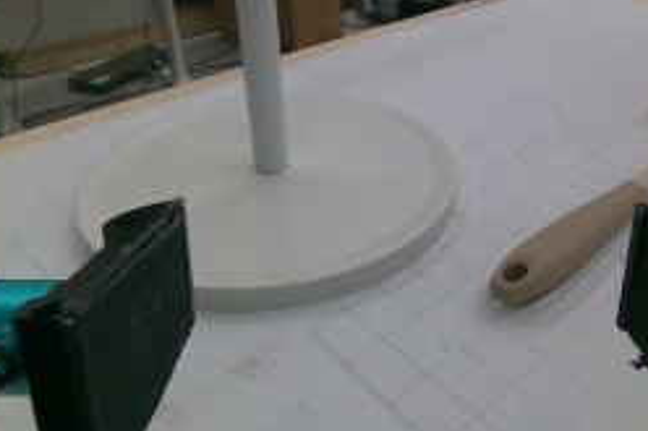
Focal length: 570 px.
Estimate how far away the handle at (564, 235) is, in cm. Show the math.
Physical size ≈ 2.1 cm
Opposite edges: (555, 222), (583, 259)
Size in the image = √((583 − 555)² + (259 − 222)²) = 46 px
Distance from the camera = focal length × physical size / size in the image = 570 × 2.1 / 46 = 26.0 cm
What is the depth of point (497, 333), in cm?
23.0
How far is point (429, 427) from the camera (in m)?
0.20
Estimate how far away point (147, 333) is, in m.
0.08
